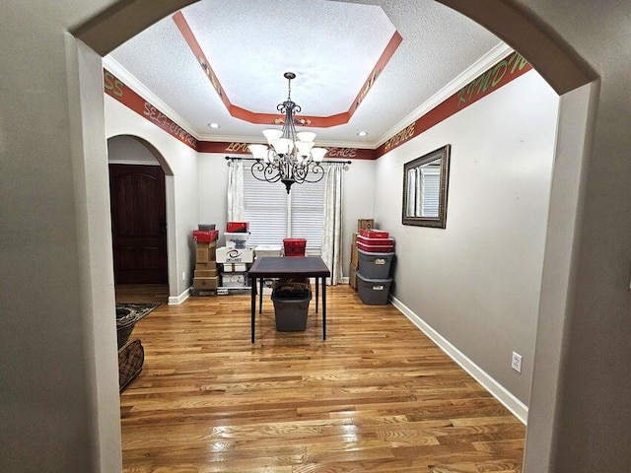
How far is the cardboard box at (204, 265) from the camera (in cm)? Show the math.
Opposite edges: (195, 265), (216, 265)
Actual size: about 33.0 cm
Size in the image = 216 - 195 = 21 px
Focal length: about 270 px
Depth = focal length * actual size / size in the image = 270 * 33.0 / 21 = 424.3 cm
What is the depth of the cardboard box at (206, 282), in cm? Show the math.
Opposite edges: (193, 283), (218, 282)
Actual size: about 39.7 cm
Size in the image = sqrt((218 - 193)^2 + (283 - 282)^2) = 25 px
Depth = focal length * actual size / size in the image = 270 * 39.7 / 25 = 428.8 cm
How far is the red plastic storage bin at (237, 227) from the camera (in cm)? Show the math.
Opposite edges: (226, 227), (249, 227)
Actual size: about 37.3 cm
Size in the image = 249 - 226 = 23 px
Depth = focal length * actual size / size in the image = 270 * 37.3 / 23 = 437.9 cm
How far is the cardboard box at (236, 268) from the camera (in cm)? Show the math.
Opposite edges: (222, 267), (247, 267)
Actual size: about 39.0 cm
Size in the image = 247 - 222 = 25 px
Depth = focal length * actual size / size in the image = 270 * 39.0 / 25 = 421.2 cm
